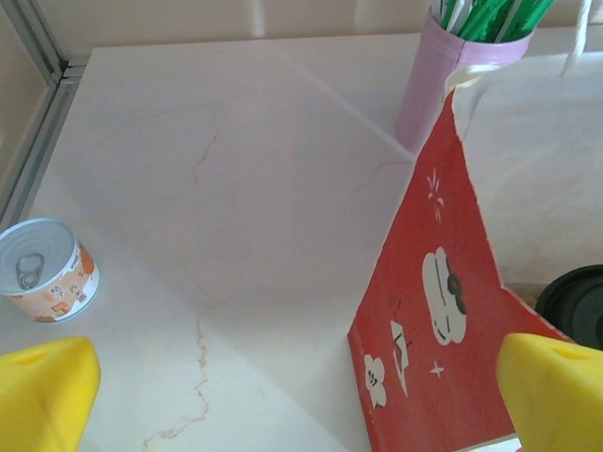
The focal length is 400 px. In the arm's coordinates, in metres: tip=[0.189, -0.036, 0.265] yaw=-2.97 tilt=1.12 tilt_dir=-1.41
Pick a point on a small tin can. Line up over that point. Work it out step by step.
Small tin can: pixel (38, 270)
Spot straight below the gripper: below the picture
Offset right in the picture ≈ -0.209 m
Offset up in the picture ≈ 0.133 m
Picture right, in the arm's axes = (cos(yaw), sin(yaw)) = (cos(-2.97), sin(-2.97)) = (-0.985, -0.171)
Picture up, in the arm's axes = (-sin(yaw), cos(yaw)) = (0.171, -0.985)
Move = offset right × picture right + offset up × picture up = -0.209 × (-0.985, -0.171) + 0.133 × (0.171, -0.985) = (0.229, -0.095) m
Target = tip + move = (0.189, -0.036) + (0.229, -0.095) = (0.418, -0.131) m
Distance to move = √(0.229² + (-0.095)²) = 0.248 m
Lined up already (within 0.02 m)? 0.248 ≥ 0.02, so no
